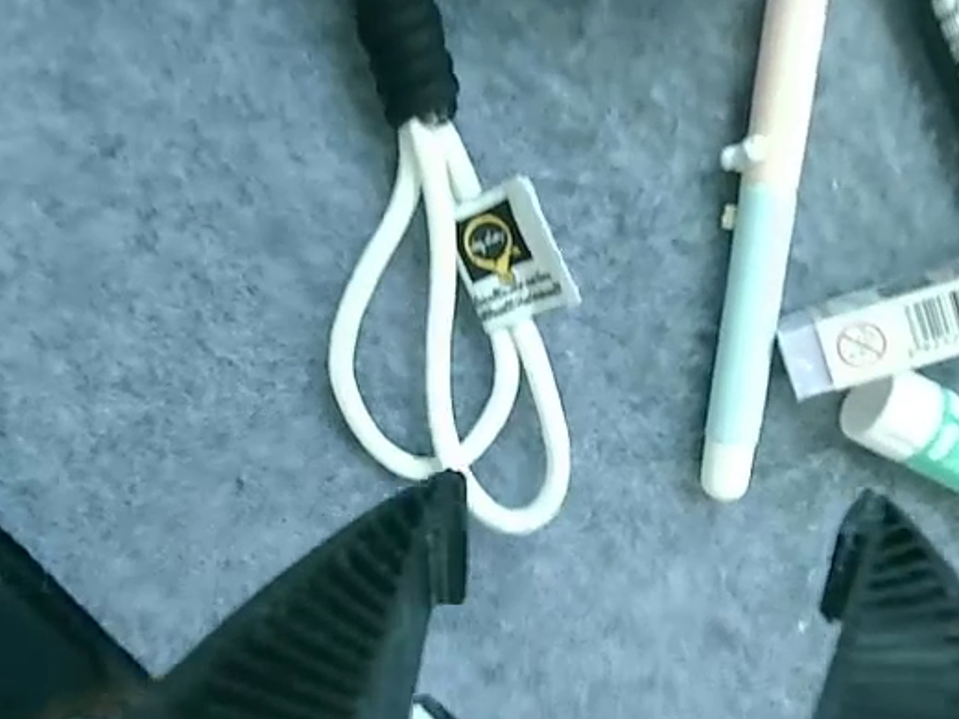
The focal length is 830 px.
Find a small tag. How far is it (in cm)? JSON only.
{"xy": [515, 275], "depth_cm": 17.9}
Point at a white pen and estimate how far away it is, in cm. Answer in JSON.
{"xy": [769, 159], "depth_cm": 17.4}
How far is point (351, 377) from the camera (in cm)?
19.0
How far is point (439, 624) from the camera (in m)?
0.206
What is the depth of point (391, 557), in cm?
10.6
